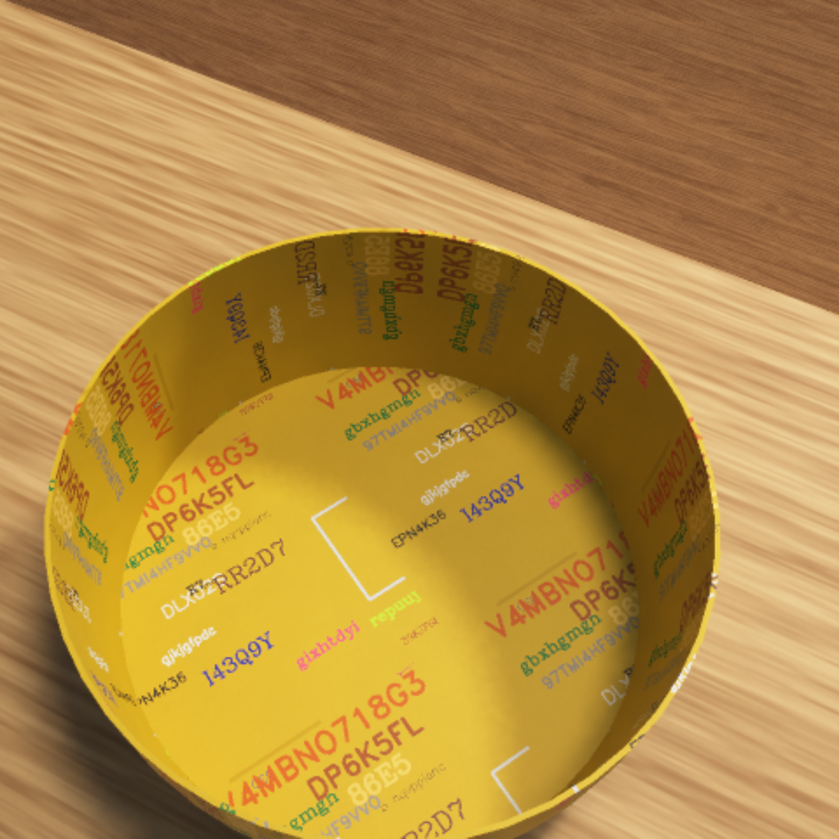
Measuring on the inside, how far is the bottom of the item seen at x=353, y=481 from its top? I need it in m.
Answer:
0.08
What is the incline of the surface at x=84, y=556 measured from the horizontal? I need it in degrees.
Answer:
86
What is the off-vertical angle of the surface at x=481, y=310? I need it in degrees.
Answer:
3
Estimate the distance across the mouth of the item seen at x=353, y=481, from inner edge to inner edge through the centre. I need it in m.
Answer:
0.19
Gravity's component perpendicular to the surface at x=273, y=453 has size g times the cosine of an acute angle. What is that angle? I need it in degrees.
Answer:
0
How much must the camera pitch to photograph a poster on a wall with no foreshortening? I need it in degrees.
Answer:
61
